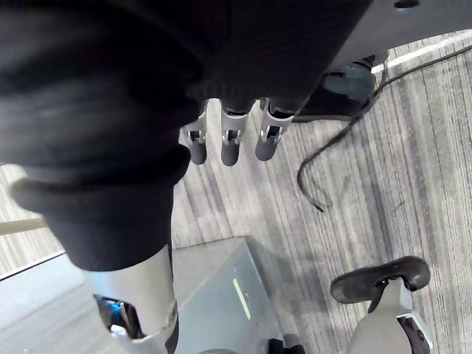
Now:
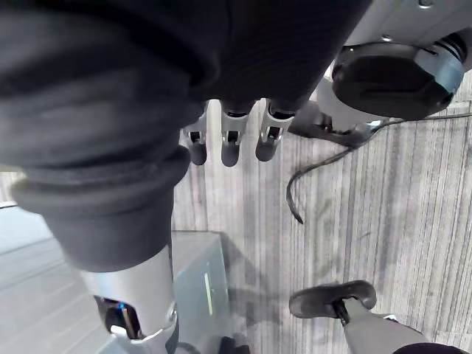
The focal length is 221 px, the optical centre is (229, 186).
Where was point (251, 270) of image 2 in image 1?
[286, 267]
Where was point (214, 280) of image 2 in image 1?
[246, 284]
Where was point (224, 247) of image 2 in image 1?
[252, 249]
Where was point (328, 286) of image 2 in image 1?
[370, 268]
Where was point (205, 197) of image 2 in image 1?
[223, 205]
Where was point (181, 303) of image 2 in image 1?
[210, 311]
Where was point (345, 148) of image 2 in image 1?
[349, 121]
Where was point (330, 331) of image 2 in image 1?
hidden
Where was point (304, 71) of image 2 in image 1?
on the gripper
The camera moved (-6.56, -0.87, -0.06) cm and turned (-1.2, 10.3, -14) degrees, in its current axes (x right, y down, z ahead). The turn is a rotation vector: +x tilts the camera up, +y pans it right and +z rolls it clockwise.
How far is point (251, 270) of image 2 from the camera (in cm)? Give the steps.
Same point in image 1: (286, 267)
Lens distortion: small
Without the rotation = (286, 267) rotated by (1.2, -10.3, 14) degrees = (225, 266)
Shift in x = 225 - 251 = -26 px
Pixels from centre = 225 - 229 = -4 px
Depth = (focal length · move right - pixels from centre · move ahead) / shift = (221 · (-6.56) - (-4) · (-0.06)) / (-26) = (-1449.76 - 0.24) / (-26) = -1450 / (-26) = 55.8 cm
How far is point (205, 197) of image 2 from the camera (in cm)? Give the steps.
Same point in image 1: (223, 205)
Lens distortion: small
Without the rotation = (223, 205) rotated by (1.2, -10.3, 14) degrees = (179, 194)
Shift in x = 179 - 205 = -26 px
Pixels from centre = 179 - 229 = -50 px
Depth = (focal length · move right - pixels from centre · move ahead) / shift = (221 · (-6.56) - (-50) · (-0.06)) / (-26) = (-1449.76 - 3) / (-26) = -1452.76 / (-26) = 55.9 cm
